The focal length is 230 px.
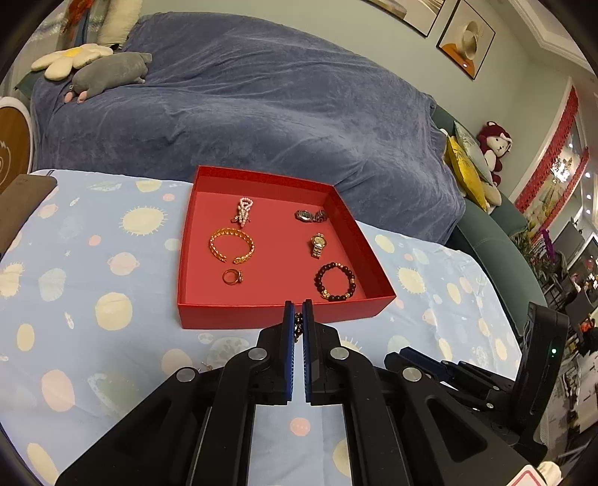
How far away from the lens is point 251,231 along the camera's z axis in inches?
12.83

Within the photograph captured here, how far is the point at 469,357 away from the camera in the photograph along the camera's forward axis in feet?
0.992

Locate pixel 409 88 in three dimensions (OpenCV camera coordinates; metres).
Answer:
(0.738, -1.105, 1.155)

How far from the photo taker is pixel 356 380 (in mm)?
65

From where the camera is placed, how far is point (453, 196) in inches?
41.13

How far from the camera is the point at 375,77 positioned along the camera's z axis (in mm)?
1053

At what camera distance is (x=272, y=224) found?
35.4 cm

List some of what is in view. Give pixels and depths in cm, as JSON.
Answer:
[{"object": "blue-covered sofa", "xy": [262, 94], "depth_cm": 87.7}]

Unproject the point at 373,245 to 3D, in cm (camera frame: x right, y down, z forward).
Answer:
(13.7, -1.1, 42.1)

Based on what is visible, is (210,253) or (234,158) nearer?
(210,253)

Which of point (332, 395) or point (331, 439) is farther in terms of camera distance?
point (331, 439)

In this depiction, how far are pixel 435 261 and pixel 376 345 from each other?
314 millimetres

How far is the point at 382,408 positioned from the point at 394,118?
1.450 meters

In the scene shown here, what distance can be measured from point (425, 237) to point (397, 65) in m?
1.195

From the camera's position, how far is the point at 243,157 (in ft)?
2.356

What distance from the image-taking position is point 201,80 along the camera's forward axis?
80.6cm

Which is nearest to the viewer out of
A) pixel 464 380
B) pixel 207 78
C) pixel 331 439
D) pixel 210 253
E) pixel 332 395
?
pixel 332 395

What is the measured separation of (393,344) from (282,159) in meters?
0.670
